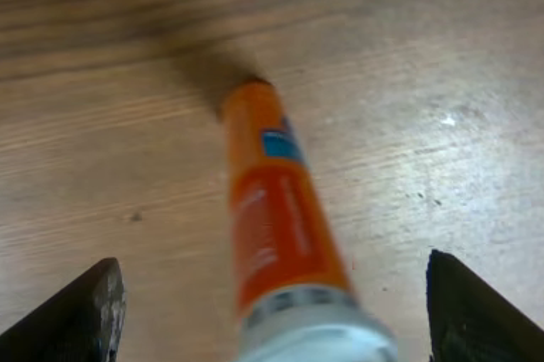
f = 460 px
how much further does the gripper need to advance to be level with the orange tube Answer: About 0.006 m along the axis.
The orange tube: lateral and vertical shift needed to align the TCP? Answer: 0.006 m right and 0.004 m up.
